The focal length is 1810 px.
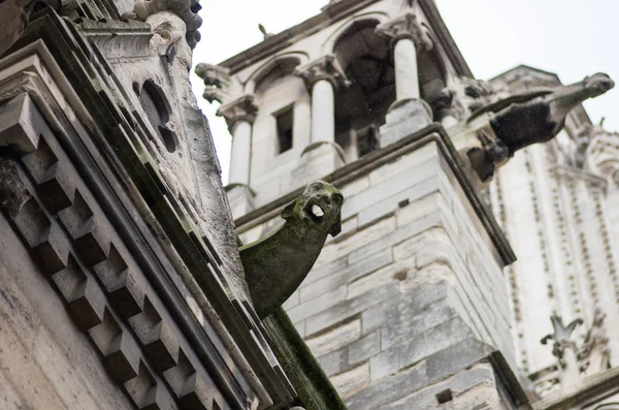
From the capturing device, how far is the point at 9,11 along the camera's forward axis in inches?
233

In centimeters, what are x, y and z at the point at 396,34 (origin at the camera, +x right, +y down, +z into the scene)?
(95, -185, 1970)

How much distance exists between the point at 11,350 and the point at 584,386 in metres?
14.8

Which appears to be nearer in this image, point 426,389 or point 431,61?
point 426,389

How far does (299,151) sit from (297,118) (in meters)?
0.96

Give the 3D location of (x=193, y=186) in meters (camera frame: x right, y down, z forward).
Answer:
(-0.50, -0.08, 7.79)

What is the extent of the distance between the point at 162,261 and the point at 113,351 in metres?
0.51

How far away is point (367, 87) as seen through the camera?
2058 cm

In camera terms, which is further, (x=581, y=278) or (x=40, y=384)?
(x=581, y=278)

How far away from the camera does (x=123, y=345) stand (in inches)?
241

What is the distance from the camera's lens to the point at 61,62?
21.2 ft

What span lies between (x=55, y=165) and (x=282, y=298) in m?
1.88

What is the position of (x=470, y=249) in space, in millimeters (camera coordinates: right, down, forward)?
(1363, 375, 15273)

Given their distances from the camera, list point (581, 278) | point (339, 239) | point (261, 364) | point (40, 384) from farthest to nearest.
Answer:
1. point (581, 278)
2. point (339, 239)
3. point (261, 364)
4. point (40, 384)

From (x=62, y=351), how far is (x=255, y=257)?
6.53 ft

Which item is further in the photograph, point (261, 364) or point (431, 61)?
point (431, 61)

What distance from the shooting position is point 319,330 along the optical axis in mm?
14055

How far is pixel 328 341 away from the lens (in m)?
13.8

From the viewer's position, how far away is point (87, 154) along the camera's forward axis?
6.27 metres

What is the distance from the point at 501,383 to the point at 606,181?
31535 mm

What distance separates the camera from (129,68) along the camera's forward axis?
7.76 metres

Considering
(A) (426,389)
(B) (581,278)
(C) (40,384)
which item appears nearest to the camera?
(C) (40,384)

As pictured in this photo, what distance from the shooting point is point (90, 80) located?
6.53 m
